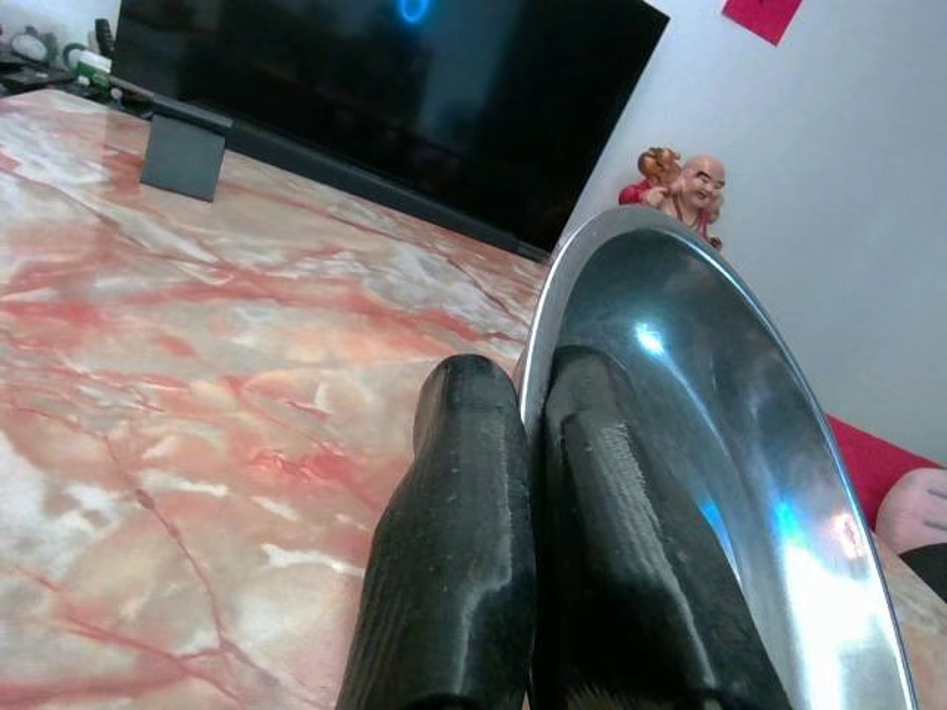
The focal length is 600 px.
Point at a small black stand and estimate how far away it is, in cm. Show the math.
Location: (188, 136)
Opposite edges: (173, 190), (194, 107)
Apparent size = sqrt((194 - 173)^2 + (190 - 107)^2) = 86 px
Physical size ≈ 8.5 cm
Distance from the camera = focal length * physical size / apparent size = 600 * 8.5 / 86 = 59.3 cm
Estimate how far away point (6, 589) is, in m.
0.20
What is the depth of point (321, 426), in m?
0.35
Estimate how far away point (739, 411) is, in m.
0.20
